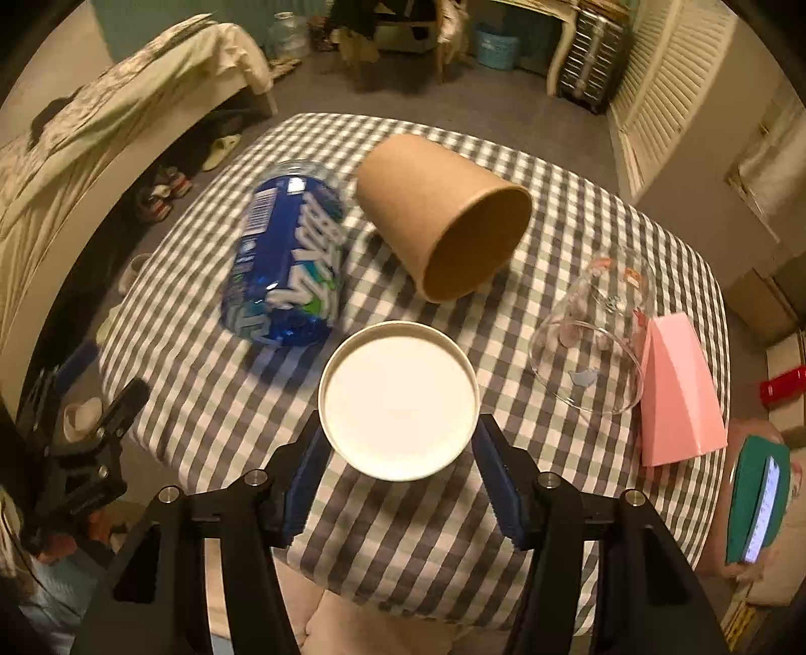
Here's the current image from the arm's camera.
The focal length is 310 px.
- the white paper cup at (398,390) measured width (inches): 2.1
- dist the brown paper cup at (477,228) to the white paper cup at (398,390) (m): 0.141
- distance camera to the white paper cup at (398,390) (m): 0.102
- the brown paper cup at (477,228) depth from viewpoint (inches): 7.7
